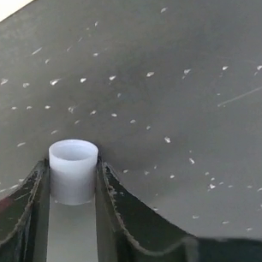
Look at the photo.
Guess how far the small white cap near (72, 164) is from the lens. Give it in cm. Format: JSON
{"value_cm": 13.0}
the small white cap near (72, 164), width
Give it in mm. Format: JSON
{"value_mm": 17}
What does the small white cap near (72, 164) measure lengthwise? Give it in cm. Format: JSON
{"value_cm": 2.7}
